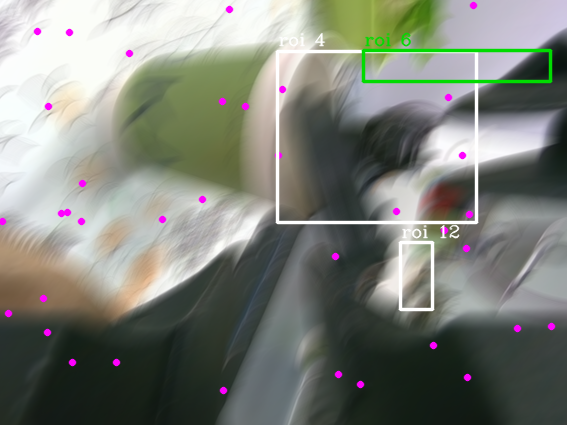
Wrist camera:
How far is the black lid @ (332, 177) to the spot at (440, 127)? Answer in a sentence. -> The real-world distance between the black lid @ (332, 177) and the spot at (440, 127) is approximately 40.2cm.
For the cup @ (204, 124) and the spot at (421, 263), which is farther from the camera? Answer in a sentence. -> For the cup @ (204, 124) versus the spot at (421, 263), the deeper object is the spot at (421, 263).
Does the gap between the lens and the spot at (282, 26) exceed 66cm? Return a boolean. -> false
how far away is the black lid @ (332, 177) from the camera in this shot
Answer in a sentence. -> The distance between the lens and the black lid @ (332, 177) is 13.2cm.
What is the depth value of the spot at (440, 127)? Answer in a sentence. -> The distance between the lens and the spot at (440, 127) is 46.5cm.
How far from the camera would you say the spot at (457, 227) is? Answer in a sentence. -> From the viewpoint of this photo, the spot at (457, 227) is 274.2cm away.
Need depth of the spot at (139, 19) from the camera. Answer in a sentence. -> Looking through the camera, the spot at (139, 19) is about 19.3cm away.
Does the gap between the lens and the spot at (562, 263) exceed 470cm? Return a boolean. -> false
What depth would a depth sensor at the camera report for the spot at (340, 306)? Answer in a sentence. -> The camera sees the spot at (340, 306) at a depth of 8.5cm.
